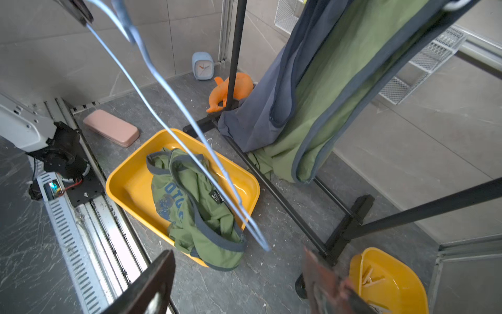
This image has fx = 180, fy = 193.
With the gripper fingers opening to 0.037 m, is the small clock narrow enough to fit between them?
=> No
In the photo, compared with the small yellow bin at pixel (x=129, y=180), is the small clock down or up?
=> Up
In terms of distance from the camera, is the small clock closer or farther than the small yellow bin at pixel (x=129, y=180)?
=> Farther
